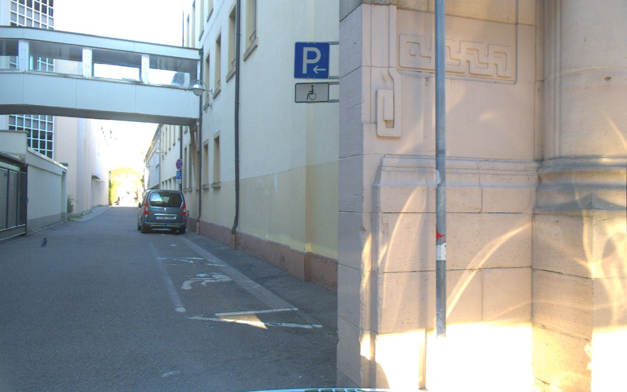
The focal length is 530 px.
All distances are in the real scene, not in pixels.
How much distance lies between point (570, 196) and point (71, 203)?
31.2m

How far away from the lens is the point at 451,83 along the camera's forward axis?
3.43 m

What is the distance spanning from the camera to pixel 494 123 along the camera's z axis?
11.7 ft

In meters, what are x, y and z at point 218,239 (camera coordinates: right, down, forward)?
(-3.23, 1.42, 16.96)

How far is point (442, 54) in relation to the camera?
125 inches

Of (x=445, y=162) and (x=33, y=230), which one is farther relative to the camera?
(x=33, y=230)

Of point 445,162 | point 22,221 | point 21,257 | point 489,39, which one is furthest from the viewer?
point 22,221

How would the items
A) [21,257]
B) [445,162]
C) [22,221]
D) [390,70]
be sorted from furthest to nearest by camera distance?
[22,221]
[21,257]
[390,70]
[445,162]

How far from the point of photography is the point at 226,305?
637 cm

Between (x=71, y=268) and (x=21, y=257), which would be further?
(x=21, y=257)

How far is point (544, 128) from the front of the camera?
3729mm

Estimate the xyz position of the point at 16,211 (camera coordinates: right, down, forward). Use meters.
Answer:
(-9.32, 0.54, 16.26)

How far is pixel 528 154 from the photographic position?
3684mm

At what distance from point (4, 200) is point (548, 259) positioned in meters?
15.2

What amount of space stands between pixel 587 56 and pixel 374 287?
6.44 ft

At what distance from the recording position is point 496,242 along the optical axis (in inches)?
136

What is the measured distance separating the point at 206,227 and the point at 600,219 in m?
17.9

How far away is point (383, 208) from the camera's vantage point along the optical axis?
3213 mm

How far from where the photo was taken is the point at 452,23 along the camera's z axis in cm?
353

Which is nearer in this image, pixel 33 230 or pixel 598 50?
pixel 598 50

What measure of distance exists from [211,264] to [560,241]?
812 cm

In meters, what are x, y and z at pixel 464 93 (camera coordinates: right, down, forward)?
(0.97, -0.63, 3.49)

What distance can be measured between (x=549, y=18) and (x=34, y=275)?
26.7 ft
